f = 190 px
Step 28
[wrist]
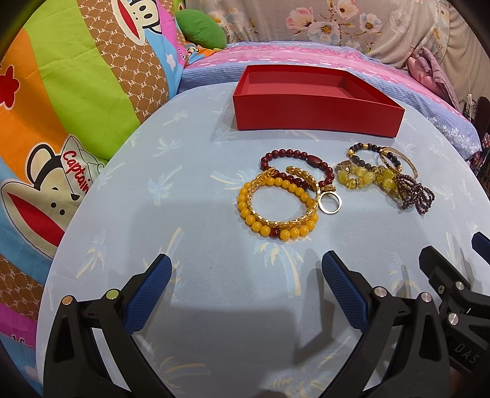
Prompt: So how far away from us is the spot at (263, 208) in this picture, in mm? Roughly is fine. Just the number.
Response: 153

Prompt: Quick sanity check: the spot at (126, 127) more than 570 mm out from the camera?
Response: Nope.

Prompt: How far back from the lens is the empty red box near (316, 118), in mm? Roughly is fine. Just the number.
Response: 209

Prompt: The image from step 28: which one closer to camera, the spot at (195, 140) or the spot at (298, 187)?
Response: spot at (298, 187)

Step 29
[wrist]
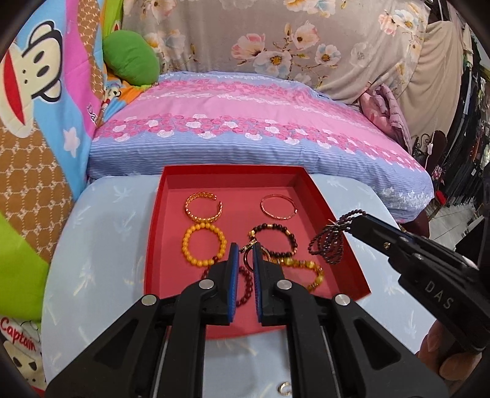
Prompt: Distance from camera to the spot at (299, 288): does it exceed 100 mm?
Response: Nope.

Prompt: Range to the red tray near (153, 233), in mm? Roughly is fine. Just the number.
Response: 198

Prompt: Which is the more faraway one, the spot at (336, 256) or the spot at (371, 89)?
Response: spot at (371, 89)

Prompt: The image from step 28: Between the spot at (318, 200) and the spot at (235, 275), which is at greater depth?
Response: spot at (318, 200)

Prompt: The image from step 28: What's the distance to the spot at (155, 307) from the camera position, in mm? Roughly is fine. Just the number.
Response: 104

